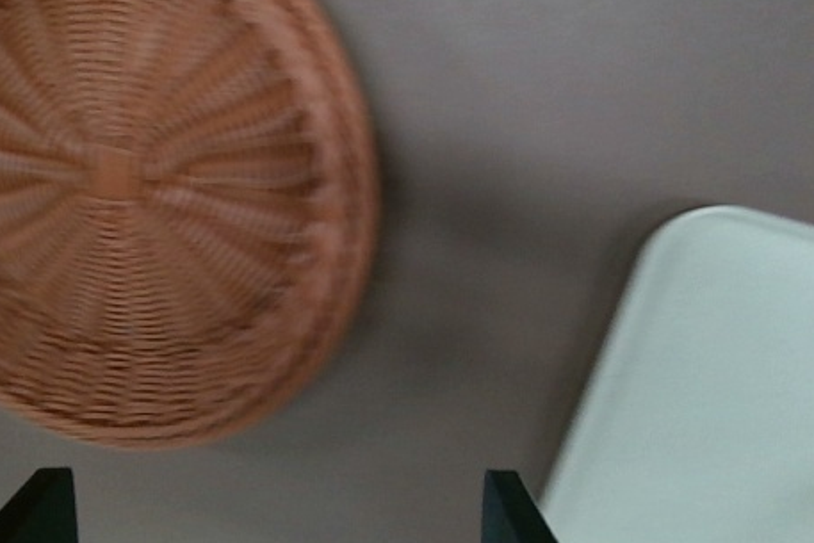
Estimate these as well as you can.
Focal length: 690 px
[request] Depth of the basket at (100,161) from the viewer, in centimetres? Leave out the unit.
[reply] 38.1
[request] teleop check: sideways distance from claw to the basket at (100,161), in centimetres? Leave out the unit. Count left as positive.
[reply] 11.7
[request] Find the gripper-frame vertical offset from the pointing axis to the basket at (100,161). Use centimetres. Leave out the unit. Count down as positive.
[reply] -6.8
